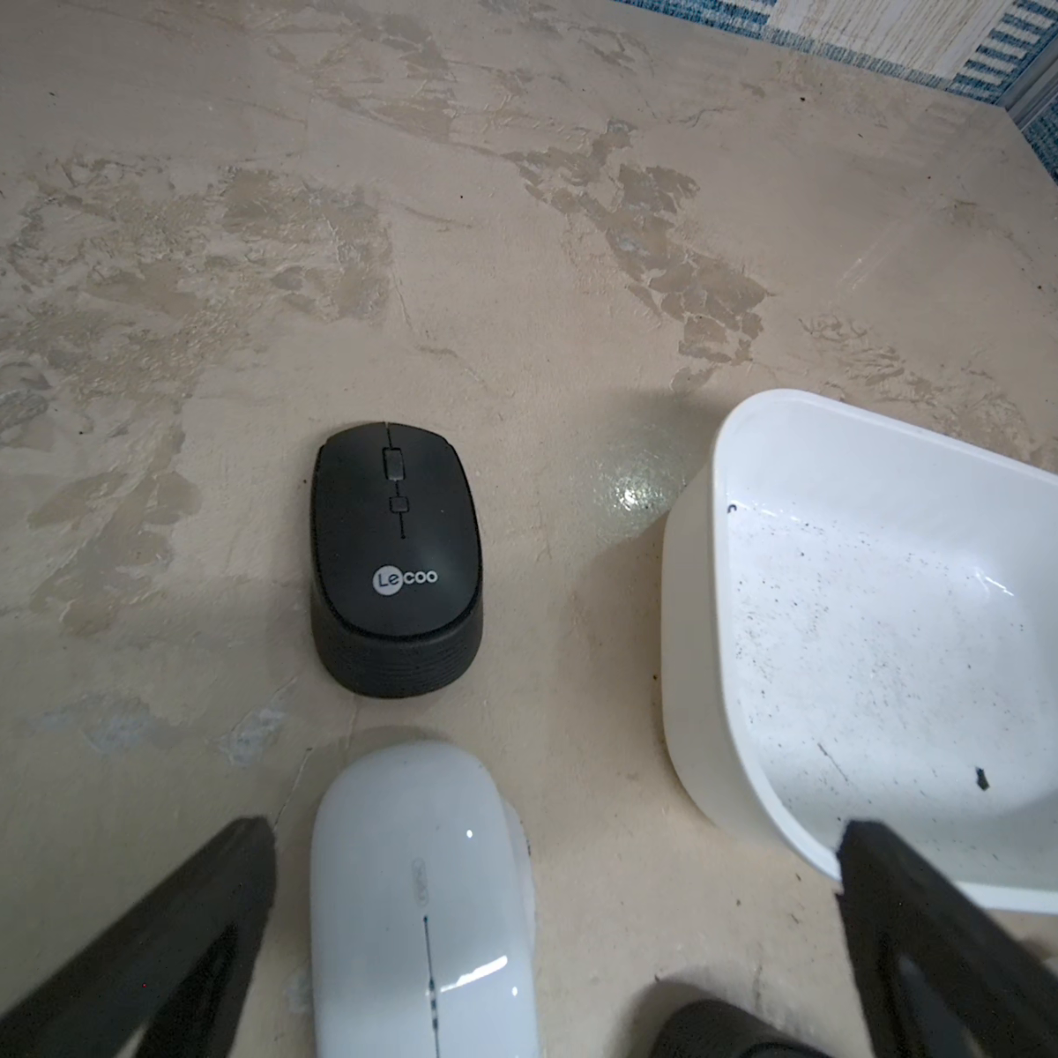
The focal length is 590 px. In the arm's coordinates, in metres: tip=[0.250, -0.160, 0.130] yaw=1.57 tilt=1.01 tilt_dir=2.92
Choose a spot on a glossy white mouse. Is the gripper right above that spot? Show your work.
Glossy white mouse: at (423, 905)
Where the gripper would land: (468, 855)
Offset right in the picture ≈ -0.012 m
Offset up in the picture ≈ -0.011 m
Picture right, in the arm's axes = (cos(yaw), sin(yaw)) = (cos(1.57), sin(1.57)) = (0.001, 1.000)
Picture up, in the arm's axes = (-sin(yaw), cos(yaw)) = (-1.000, 0.001)
Move = offset right × picture right + offset up × picture up = -0.012 × (0.001, 1.000) + (-0.011) × (-1.000, 0.001) = (0.011, -0.012) m
Target = tip + move = (0.250, -0.160) + (0.011, -0.012) = (0.261, -0.172) m
Distance to move = √(0.011² + (-0.012)²) = 0.016 m
Lined up (within 0.02 m)? 0.016 < 0.02, so yes
